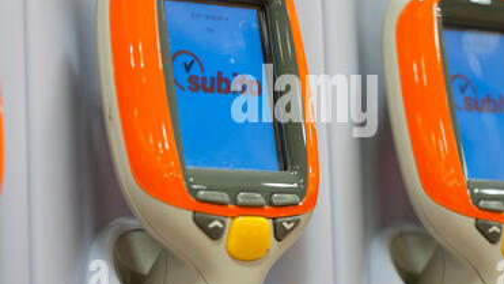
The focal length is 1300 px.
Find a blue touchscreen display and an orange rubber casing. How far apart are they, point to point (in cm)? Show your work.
Blue touchscreen display: at (216, 87), depth ≈ 50.8 cm
Orange rubber casing: at (152, 84), depth ≈ 48.0 cm
Difference in the image plane ≈ 2.2 cm
Depth difference = 50.8 - 48.0 = 2.8 cm
Straight-line distance = √(difference in the image plane² + depth difference²) = √(2.2² + 2.8²) = 3.6 cm
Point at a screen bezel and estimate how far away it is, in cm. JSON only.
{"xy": [273, 52], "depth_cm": 52.0}
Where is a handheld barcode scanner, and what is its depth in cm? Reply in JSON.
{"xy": [199, 112], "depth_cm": 50.1}
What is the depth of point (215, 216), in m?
0.482
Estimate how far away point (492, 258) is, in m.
0.539
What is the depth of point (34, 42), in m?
0.483
